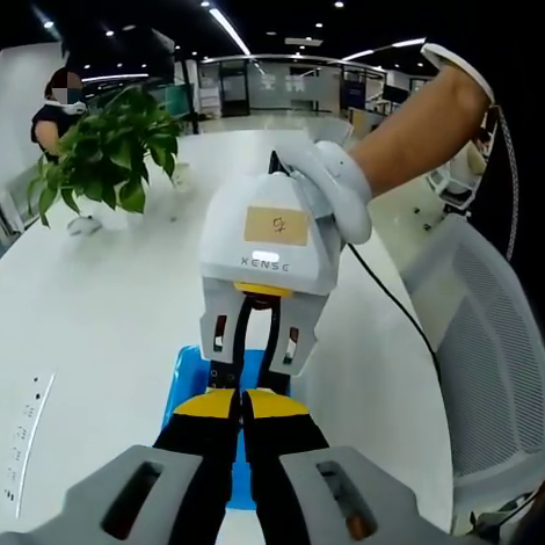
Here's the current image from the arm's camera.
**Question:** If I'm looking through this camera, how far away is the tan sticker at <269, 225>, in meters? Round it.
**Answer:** 0.10

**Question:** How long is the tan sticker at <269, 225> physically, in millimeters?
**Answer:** 25

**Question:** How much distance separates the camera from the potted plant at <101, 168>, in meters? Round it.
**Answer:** 0.40

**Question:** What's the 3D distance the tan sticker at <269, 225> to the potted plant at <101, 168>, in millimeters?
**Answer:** 458

